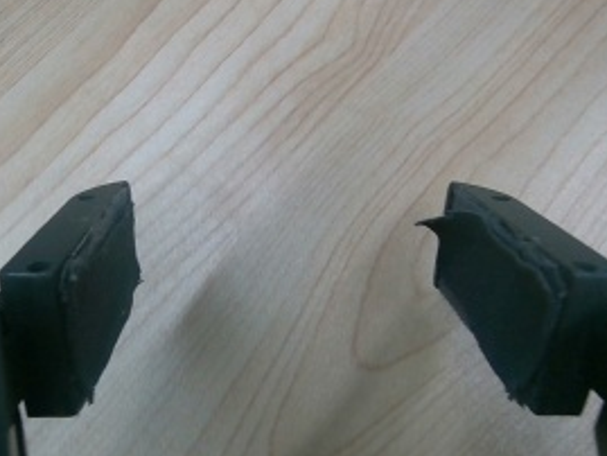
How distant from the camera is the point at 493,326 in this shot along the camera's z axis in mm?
85

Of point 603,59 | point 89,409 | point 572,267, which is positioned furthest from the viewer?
point 603,59

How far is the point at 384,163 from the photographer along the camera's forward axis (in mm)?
128

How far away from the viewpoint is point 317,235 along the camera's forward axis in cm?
12.2

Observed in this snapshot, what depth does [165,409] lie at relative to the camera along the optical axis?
0.11m

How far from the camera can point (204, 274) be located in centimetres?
11.9

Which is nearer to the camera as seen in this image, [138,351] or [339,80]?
[138,351]

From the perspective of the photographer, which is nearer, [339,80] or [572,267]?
[572,267]

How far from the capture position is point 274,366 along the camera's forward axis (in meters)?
0.11

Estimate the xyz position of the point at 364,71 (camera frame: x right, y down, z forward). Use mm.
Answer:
(16, -44, 138)

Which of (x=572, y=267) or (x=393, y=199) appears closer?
(x=572, y=267)

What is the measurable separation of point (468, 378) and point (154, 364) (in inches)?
2.77

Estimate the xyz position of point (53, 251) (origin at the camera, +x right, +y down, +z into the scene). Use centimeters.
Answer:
(-3.8, 0.4, 7.0)

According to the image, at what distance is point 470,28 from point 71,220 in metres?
0.12

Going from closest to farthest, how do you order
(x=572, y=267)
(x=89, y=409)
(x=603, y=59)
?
(x=572, y=267) → (x=89, y=409) → (x=603, y=59)

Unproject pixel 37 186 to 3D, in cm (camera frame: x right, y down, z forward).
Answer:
(-7.4, -1.2, 13.0)

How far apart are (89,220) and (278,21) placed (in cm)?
9.3

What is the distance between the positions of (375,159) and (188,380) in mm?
71

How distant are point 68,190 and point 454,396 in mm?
109

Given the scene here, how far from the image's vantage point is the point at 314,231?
0.401 feet

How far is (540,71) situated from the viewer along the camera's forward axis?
0.14 m

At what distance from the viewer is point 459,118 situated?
0.13 metres

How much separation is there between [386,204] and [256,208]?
3.3cm
